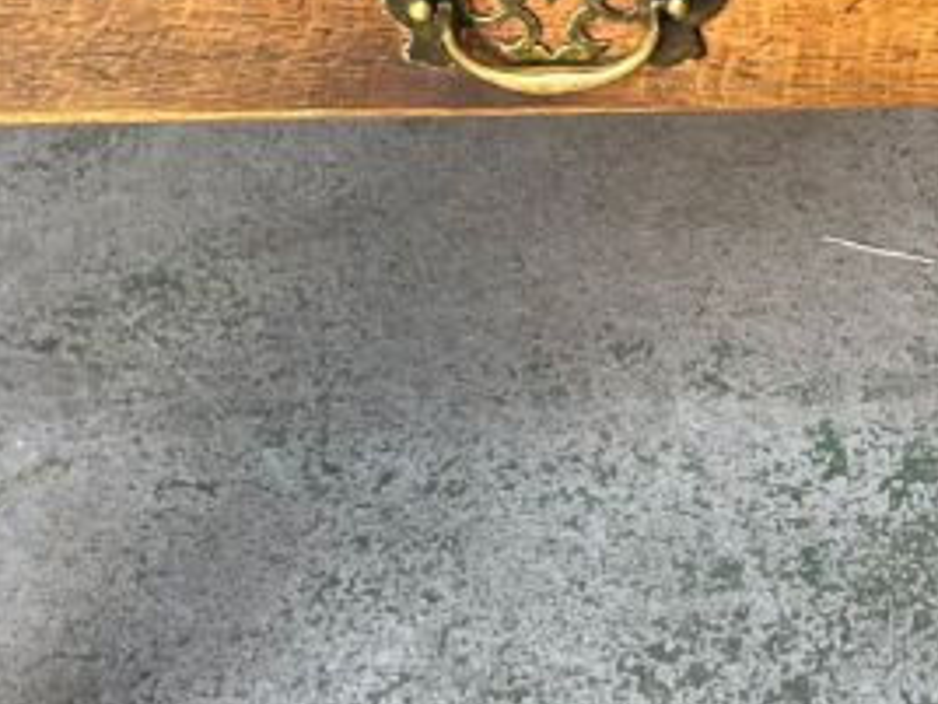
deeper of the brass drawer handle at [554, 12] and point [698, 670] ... Point [698, 670].
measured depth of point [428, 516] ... 2.15 meters.
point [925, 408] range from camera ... 2.20 meters.
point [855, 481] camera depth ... 2.16 meters.
